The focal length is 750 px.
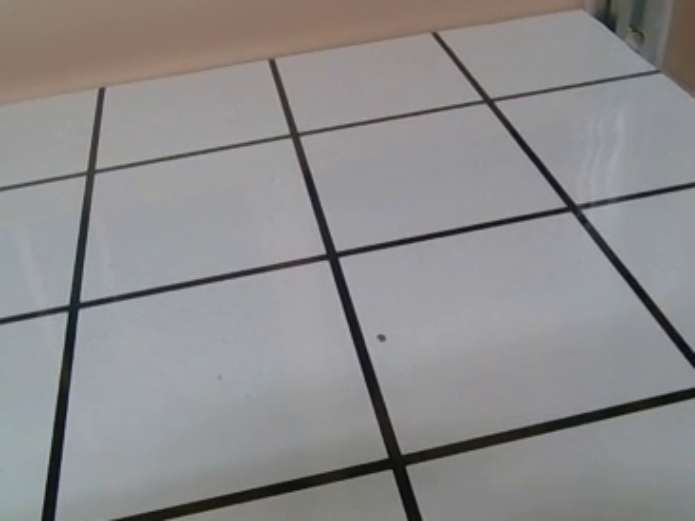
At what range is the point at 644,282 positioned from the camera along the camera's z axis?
26.6 centimetres

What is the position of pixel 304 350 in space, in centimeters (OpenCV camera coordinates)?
(-1.4, 3.1, 25.4)

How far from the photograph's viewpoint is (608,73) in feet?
1.299

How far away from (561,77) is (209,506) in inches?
11.52

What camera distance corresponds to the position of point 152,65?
1.550 feet

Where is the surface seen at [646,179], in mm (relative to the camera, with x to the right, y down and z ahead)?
(126, -34, 316)

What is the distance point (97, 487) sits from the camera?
0.713 ft

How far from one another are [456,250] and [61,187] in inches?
7.49

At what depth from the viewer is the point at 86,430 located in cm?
23.4

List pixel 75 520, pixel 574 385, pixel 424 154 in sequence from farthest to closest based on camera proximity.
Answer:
pixel 424 154, pixel 574 385, pixel 75 520

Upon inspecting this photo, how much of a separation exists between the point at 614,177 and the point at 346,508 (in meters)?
0.191

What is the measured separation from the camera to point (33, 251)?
313 millimetres

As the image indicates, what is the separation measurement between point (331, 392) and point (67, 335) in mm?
103

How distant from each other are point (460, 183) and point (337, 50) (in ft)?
0.535

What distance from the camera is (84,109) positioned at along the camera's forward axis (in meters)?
0.416

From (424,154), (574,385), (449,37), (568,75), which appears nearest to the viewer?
(574,385)

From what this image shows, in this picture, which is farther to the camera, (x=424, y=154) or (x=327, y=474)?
(x=424, y=154)

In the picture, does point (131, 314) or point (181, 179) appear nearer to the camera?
point (131, 314)

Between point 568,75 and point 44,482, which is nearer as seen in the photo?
point 44,482

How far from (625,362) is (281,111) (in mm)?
226

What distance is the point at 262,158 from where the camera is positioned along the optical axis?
14.02 inches

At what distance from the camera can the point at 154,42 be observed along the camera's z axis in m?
0.465

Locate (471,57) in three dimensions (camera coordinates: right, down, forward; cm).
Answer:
(7.0, -11.4, 42.5)
